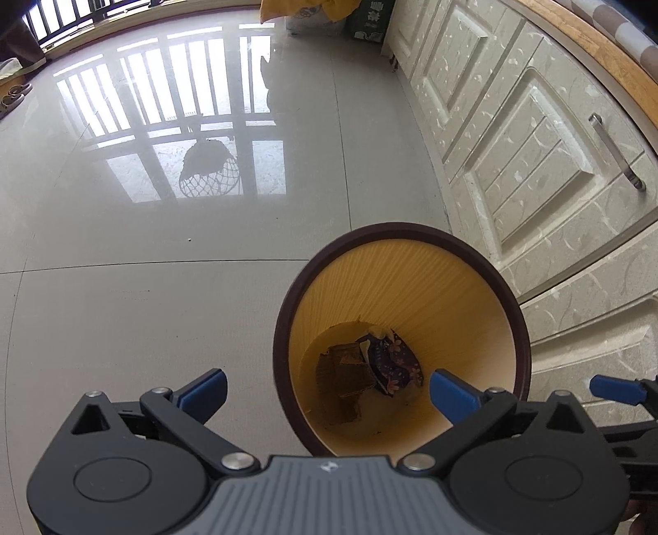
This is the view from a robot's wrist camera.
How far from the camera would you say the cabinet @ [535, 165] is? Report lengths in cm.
around 32.1 cm

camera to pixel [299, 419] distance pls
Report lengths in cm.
around 21.8 cm

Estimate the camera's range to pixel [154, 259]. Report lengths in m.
around 0.516 m

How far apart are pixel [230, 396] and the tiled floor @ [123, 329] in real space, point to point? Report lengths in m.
around 0.236 m

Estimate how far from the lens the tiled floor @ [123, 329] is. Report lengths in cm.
around 46.4 cm

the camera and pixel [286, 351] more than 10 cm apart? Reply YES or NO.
YES

